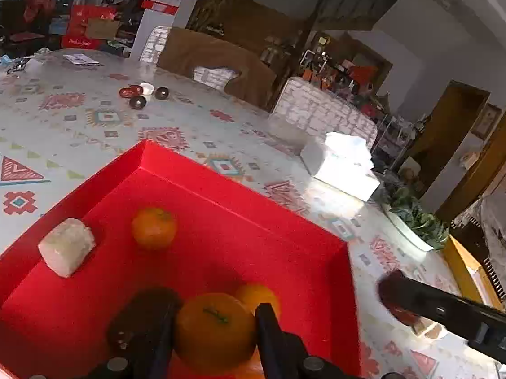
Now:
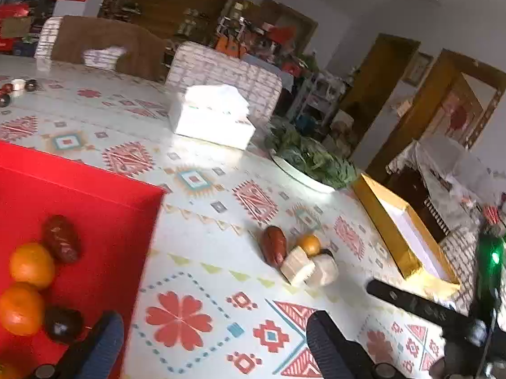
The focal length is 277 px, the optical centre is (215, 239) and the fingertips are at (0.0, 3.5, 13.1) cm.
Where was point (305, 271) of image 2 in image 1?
[431, 326]
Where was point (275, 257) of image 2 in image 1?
[408, 311]
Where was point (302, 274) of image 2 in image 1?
[428, 328]
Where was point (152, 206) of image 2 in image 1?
[344, 259]
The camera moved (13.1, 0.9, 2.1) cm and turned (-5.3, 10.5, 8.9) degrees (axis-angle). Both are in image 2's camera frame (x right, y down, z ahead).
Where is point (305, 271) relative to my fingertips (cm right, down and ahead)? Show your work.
Match in image 1: (431, 326)
Lens distortion: too large to triangulate
Estimated depth ~ 27.6 cm
Right of the camera ~ 9.3 cm
Down from the camera ~ 3.3 cm
Offset = (right, down, depth) - fingertips = (9.3, 3.3, 27.6) - (0.0, 3.5, 13.1) = (9.3, -0.2, 14.5) cm
Between the fingers? no
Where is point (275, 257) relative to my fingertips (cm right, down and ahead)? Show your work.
Match in image 1: (408, 311)
Lens distortion: too large to triangulate
Estimated depth ~ 28.3 cm
Right of the camera = (x - centre x) * depth / focal length = (275 - 215) * 28.3 / 277 = 6.1 cm
Down from the camera = (y - centre y) * depth / focal length = (257 - 239) * 28.3 / 277 = 1.8 cm
Offset = (right, down, depth) - fingertips = (6.1, 1.8, 28.3) - (0.0, 3.5, 13.1) = (6.1, -1.7, 15.2) cm
Between the fingers? no
